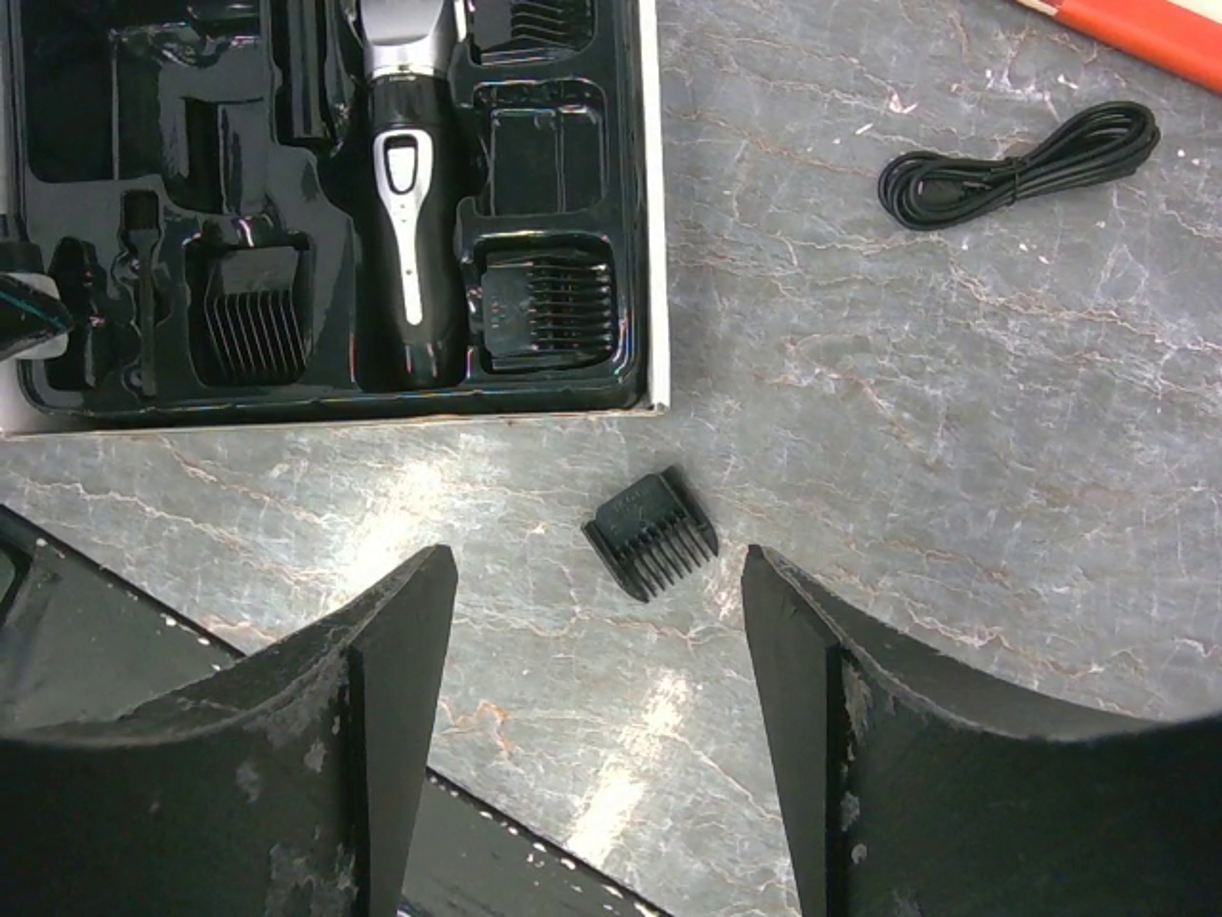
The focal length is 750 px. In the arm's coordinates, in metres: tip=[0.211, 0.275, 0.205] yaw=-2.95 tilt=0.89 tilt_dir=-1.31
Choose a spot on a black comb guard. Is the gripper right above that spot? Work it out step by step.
Black comb guard: pixel (652, 535)
Going straight down, the gripper lands at: (635, 516)
Gap right in the image ≈ 0.008 m
Gap up in the image ≈ -0.009 m
Image right, in the arm's axes = (cos(yaw), sin(yaw)) = (cos(-2.95), sin(-2.95)) = (-0.982, -0.190)
Image up, in the arm's axes = (-sin(yaw), cos(yaw)) = (0.190, -0.982)
Move = gap right * image right + gap up * image up = 0.008 * (-0.982, -0.190) + (-0.009) * (0.190, -0.982) = (-0.010, 0.007) m
Goal = tip + move = (0.211, 0.275) + (-0.010, 0.007) = (0.201, 0.282) m
Distance to move = sqrt((-0.010)^2 + 0.007^2) = 0.012 m
Lined up (within 0.02 m)? 0.012 < 0.02, so yes
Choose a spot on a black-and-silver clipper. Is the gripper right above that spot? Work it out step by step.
Black-and-silver clipper: pixel (413, 37)
Going straight down, the gripper lands at: (635, 516)
Gap right in the image ≈ -0.086 m
Gap up in the image ≈ 0.194 m
Image right, in the arm's axes = (cos(yaw), sin(yaw)) = (cos(-2.95), sin(-2.95)) = (-0.982, -0.190)
Image up, in the arm's axes = (-sin(yaw), cos(yaw)) = (0.190, -0.982)
Move = gap right * image right + gap up * image up = -0.086 * (-0.982, -0.190) + 0.194 * (0.190, -0.982) = (0.121, -0.174) m
Goal = tip + move = (0.211, 0.275) + (0.121, -0.174) = (0.332, 0.101) m
Distance to move = sqrt(0.121^2 + (-0.174)^2) = 0.212 m
Lined up (within 0.02 m)? 0.212 >= 0.02, so no
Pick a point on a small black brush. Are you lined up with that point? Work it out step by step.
Small black brush: pixel (142, 205)
Going straight down, the gripper lands at: (635, 516)
Gap right in the image ≈ -0.198 m
Gap up in the image ≈ 0.129 m
Image right, in the arm's axes = (cos(yaw), sin(yaw)) = (cos(-2.95), sin(-2.95)) = (-0.982, -0.190)
Image up, in the arm's axes = (-sin(yaw), cos(yaw)) = (0.190, -0.982)
Move = gap right * image right + gap up * image up = -0.198 * (-0.982, -0.190) + 0.129 * (0.190, -0.982) = (0.219, -0.089) m
Goal = tip + move = (0.211, 0.275) + (0.219, -0.089) = (0.430, 0.186) m
Distance to move = sqrt(0.219^2 + (-0.089)^2) = 0.236 m
Lined up (within 0.02 m)? 0.236 >= 0.02, so no
